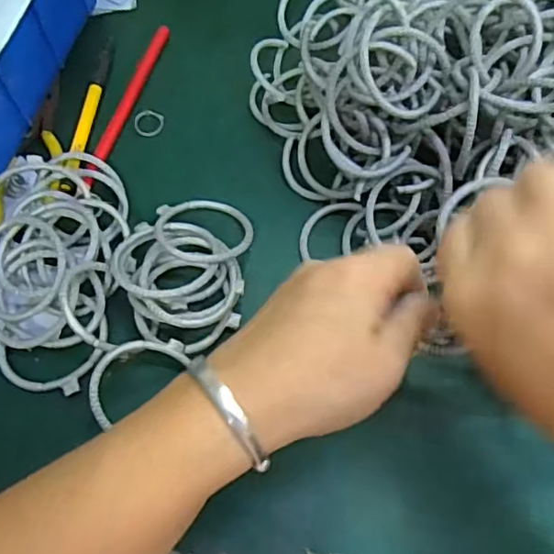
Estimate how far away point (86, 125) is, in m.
0.413
